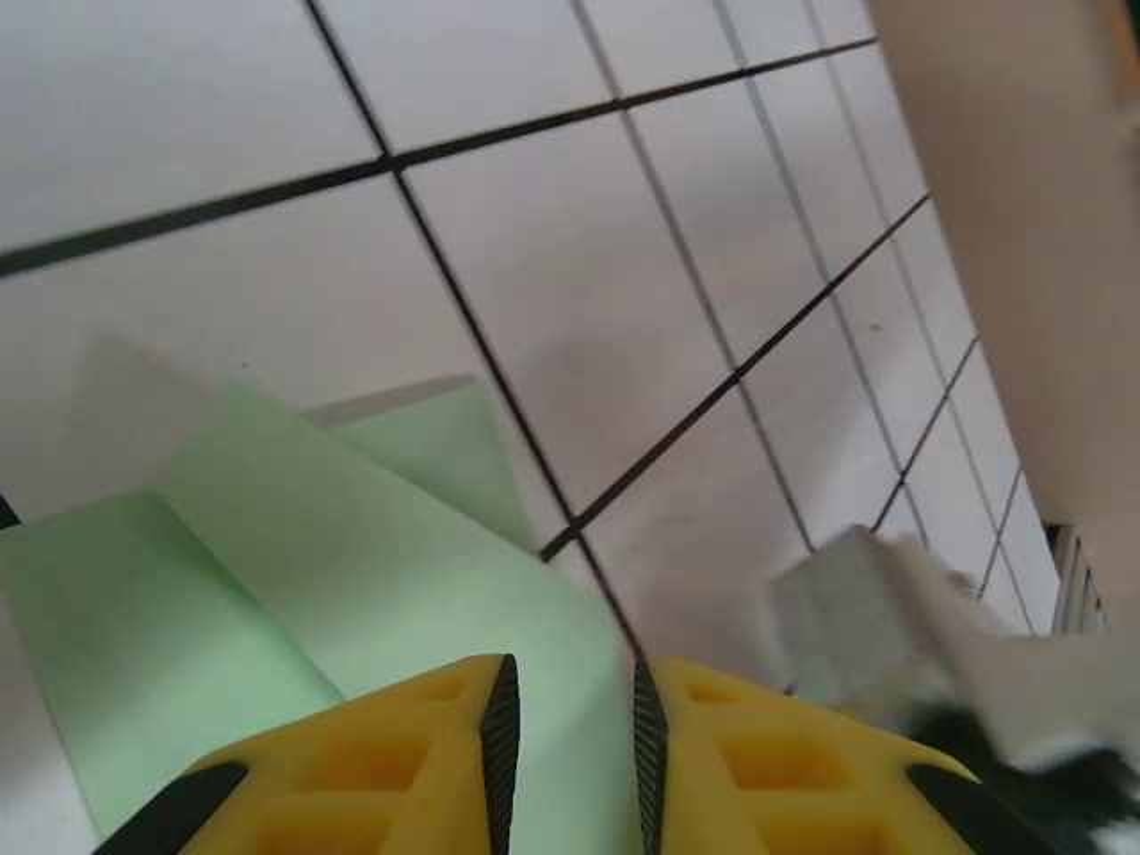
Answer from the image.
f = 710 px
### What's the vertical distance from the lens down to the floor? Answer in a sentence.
It's 13.4 cm up.

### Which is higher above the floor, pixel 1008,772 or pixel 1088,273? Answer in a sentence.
It's pixel 1008,772.

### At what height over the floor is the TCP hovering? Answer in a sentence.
The drop is 6.3 cm.

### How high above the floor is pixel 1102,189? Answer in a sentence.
Its height is 7.5 cm.

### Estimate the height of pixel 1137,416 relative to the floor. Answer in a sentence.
Its height is 6.0 cm.

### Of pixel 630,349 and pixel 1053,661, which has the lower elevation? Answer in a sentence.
Pixel 630,349 is lower.

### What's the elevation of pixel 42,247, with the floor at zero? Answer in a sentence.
It's 0.0 cm up.

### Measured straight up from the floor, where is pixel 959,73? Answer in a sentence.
It's 2.1 cm up.

